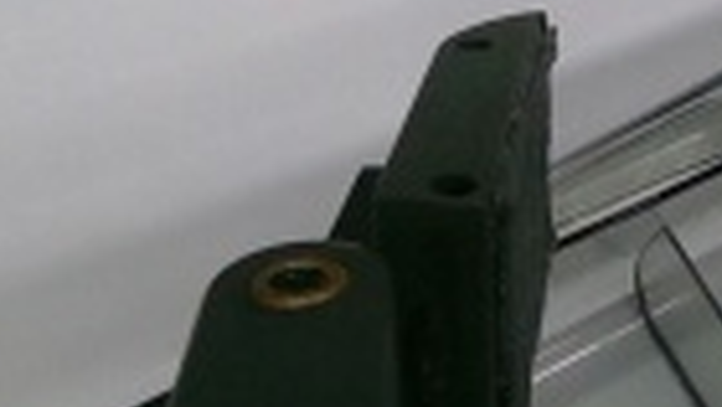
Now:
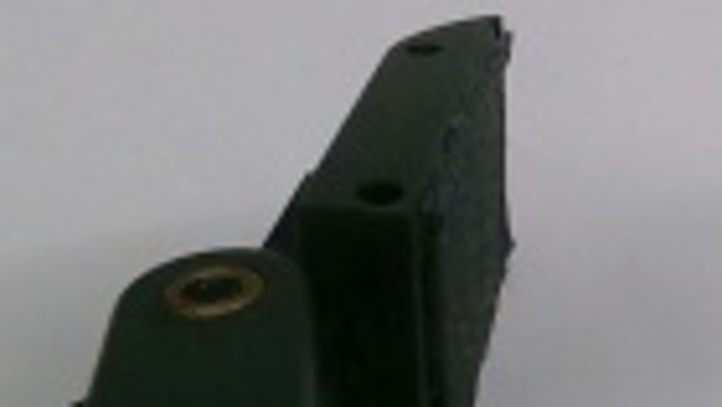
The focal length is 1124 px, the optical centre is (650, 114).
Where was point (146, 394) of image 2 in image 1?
on the gripper
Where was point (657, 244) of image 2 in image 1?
out of view
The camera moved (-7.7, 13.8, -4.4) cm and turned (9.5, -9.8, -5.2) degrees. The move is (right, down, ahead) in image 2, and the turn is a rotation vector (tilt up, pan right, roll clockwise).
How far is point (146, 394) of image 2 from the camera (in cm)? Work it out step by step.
Same point in image 1: it moves with the camera, so can't triangulate
Estimated depth ≈ 6.3 cm
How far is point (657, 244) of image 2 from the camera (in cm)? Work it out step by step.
Same point in image 1: out of view, so can't triangulate
Estimated depth ≈ 16.5 cm
